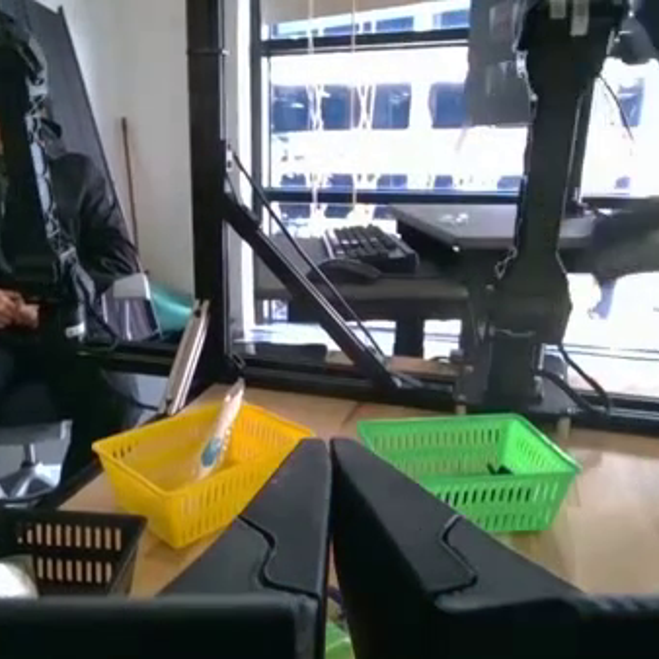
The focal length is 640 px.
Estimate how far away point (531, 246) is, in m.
0.634
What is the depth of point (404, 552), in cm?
6.6
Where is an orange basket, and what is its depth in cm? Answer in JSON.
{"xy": [149, 457], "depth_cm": 54.6}
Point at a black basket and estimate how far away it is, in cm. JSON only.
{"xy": [78, 544], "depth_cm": 42.0}
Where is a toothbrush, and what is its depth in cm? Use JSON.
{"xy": [213, 451], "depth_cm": 53.2}
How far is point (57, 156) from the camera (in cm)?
166.0
